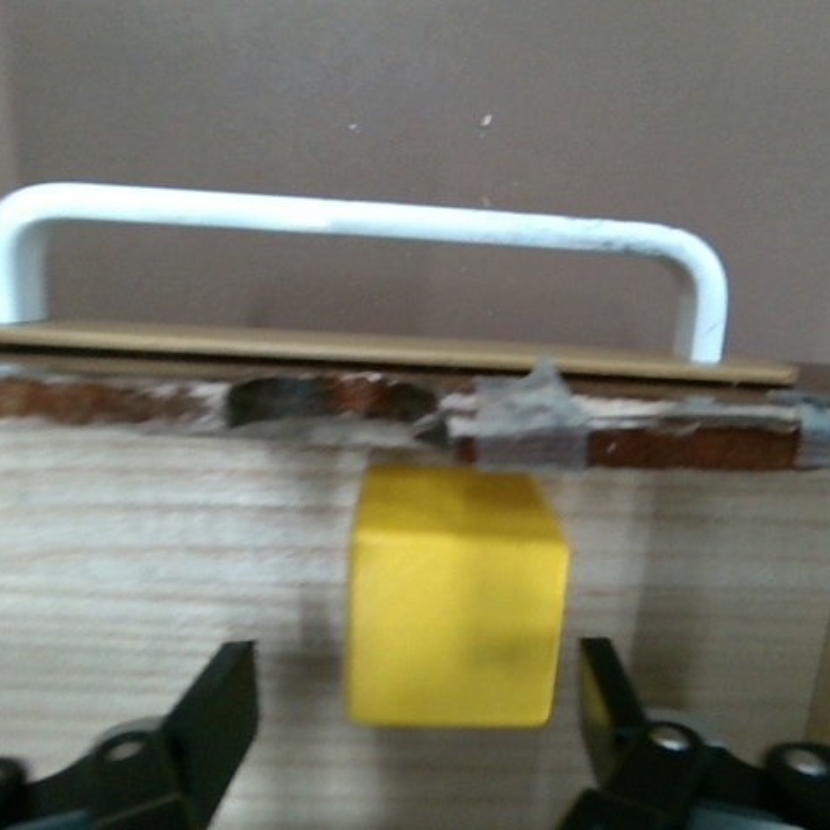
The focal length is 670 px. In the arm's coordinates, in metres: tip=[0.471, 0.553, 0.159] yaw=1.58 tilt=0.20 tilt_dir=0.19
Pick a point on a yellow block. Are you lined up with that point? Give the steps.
Yellow block: at (457, 597)
Spot straight below the gripper: (418, 661)
Error right in the picture ≈ 0.010 m
Error up in the picture ≈ 0.027 m
Picture right, in the arm's axes = (cos(yaw), sin(yaw)) = (cos(1.58), sin(1.58)) = (-0.009, 1.000)
Picture up, in the arm's axes = (-sin(yaw), cos(yaw)) = (-1.000, -0.009)
Move = error right × picture right + error up × picture up = 0.010 × (-0.009, 1.000) + 0.027 × (-1.000, -0.009) = (-0.027, 0.010) m
New position = tip + move = (0.471, 0.553) + (-0.027, 0.010) = (0.444, 0.563) m
Length of the move = √((-0.027)² + 0.010²) = 0.029 m
Lined up (within 0.02 m)? 0.029 ≥ 0.02, so no
